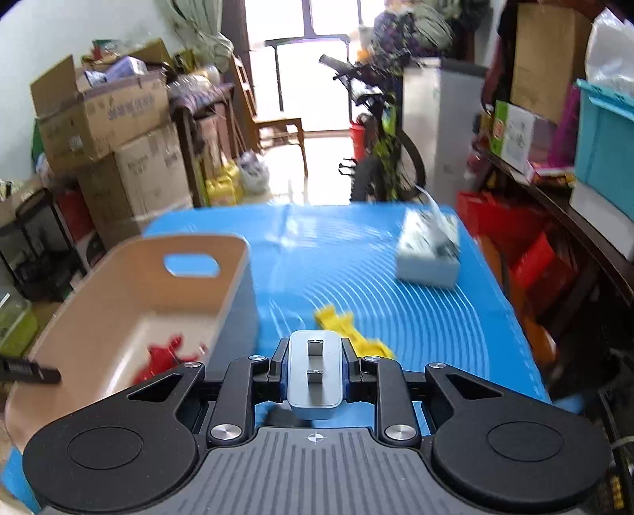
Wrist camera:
**Tell me if pixel (341, 355) is farther away than pixel (77, 214). Write 1 for yes and 0 for no.**
0

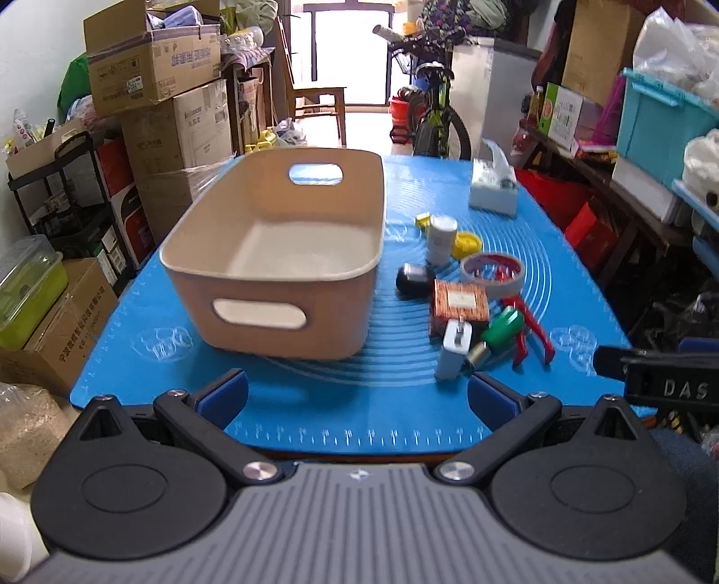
**Tell me if pixel (494, 134) is farther away than pixel (247, 46). Write 1 for yes and 0 for no.**
1

